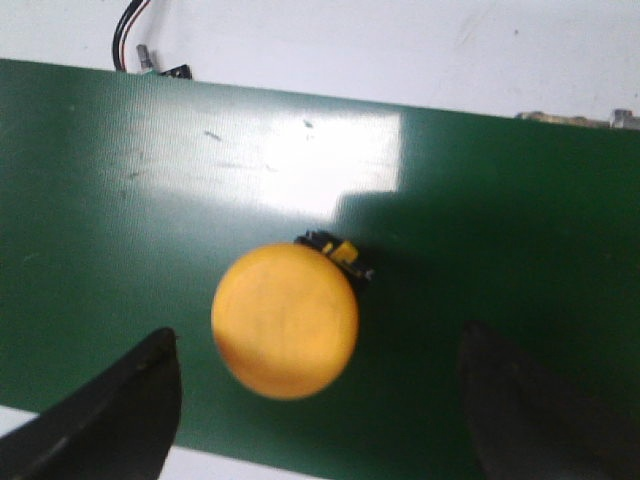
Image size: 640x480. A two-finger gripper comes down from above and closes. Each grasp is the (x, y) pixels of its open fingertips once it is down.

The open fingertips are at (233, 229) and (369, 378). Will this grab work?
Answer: Yes

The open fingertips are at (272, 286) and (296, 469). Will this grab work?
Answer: No

